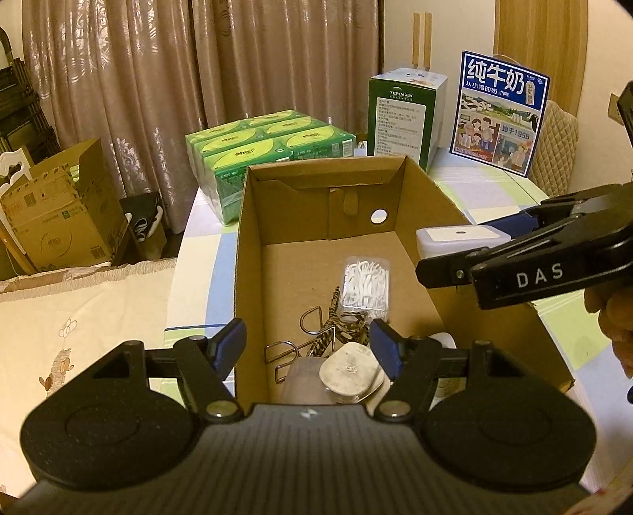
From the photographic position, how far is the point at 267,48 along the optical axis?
113.6 cm

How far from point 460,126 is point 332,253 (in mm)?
512

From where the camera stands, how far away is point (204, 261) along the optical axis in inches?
16.02

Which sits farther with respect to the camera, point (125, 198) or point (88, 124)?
point (125, 198)

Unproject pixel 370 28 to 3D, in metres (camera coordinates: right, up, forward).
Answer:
(0.295, 1.067, 1.091)

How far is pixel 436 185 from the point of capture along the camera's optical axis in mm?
300

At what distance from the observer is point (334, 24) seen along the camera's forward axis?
105.4 centimetres

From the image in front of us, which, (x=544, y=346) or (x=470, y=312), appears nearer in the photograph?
(x=544, y=346)

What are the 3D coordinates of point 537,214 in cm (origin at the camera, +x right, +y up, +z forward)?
(16.7, 2.7, 16.7)

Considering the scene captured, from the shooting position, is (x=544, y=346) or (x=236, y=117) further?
(x=236, y=117)

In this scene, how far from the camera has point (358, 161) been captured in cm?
35.1

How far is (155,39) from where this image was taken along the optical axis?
953 millimetres

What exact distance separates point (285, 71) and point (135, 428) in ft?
4.753

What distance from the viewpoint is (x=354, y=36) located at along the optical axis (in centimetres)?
115.4

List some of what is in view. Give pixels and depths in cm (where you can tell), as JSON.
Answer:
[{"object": "floss-pick packet", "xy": [366, 287], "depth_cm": 32.9}, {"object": "white plug", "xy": [348, 372], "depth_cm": 22.5}, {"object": "cardboard box", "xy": [443, 206], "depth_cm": 29.1}, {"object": "wire clips", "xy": [318, 332]}]

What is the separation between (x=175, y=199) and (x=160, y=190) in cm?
11.8

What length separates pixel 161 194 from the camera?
59.25 inches

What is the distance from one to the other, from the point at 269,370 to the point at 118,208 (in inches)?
41.09
